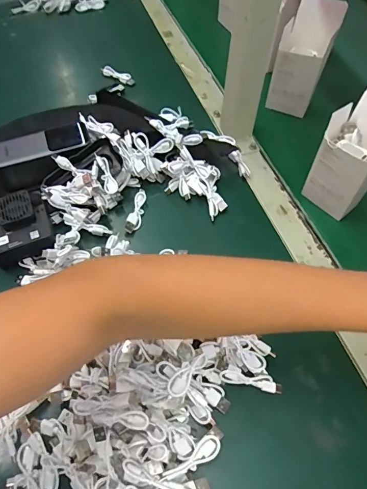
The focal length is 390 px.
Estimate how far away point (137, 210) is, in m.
0.511
